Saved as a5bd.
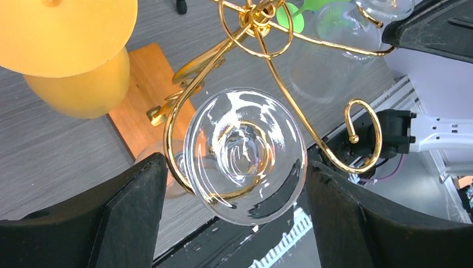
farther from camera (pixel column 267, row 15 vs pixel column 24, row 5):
pixel column 267, row 15
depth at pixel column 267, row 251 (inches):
20.7
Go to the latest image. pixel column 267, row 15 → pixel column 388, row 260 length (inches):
6.2
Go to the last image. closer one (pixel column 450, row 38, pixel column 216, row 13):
pixel column 450, row 38
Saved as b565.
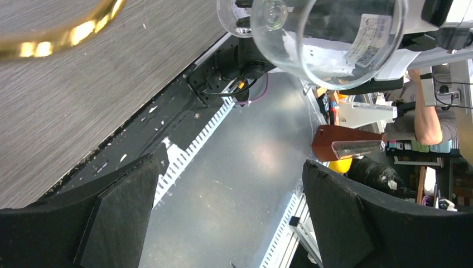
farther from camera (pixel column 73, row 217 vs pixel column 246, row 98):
pixel column 246, row 98
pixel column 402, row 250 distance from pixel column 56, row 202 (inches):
4.1
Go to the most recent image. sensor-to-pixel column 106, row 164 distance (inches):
14.1
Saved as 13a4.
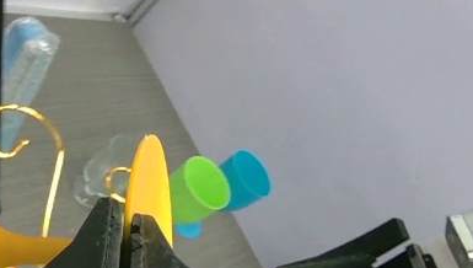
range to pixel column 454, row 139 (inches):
34.6
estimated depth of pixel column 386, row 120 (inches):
36.6
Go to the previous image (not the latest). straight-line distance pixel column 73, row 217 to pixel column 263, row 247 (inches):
23.8
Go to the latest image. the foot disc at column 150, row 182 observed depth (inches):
6.0
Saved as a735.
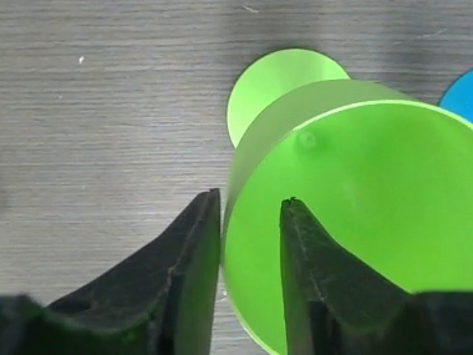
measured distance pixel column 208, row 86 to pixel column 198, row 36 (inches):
1.1
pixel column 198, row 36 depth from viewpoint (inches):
11.4
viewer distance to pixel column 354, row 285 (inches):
3.3
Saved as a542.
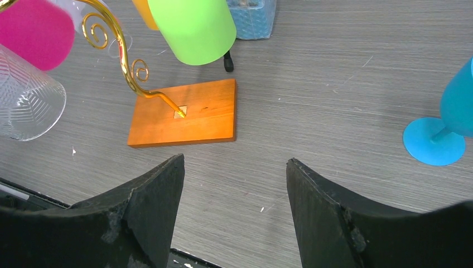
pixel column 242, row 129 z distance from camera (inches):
17.0
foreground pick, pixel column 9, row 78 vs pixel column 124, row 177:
pixel column 9, row 78
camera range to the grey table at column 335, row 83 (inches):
16.6
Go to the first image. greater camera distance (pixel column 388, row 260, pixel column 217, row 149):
pixel column 217, row 149
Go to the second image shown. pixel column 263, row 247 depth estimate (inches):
23.9
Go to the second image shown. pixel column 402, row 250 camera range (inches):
2.4
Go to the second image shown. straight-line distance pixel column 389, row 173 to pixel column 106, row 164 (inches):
130.4
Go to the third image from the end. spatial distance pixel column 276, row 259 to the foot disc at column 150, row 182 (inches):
36.1
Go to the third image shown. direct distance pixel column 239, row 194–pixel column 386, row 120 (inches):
11.1
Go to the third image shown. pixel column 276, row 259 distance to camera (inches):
40.8
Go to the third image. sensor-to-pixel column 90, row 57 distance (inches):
39.1
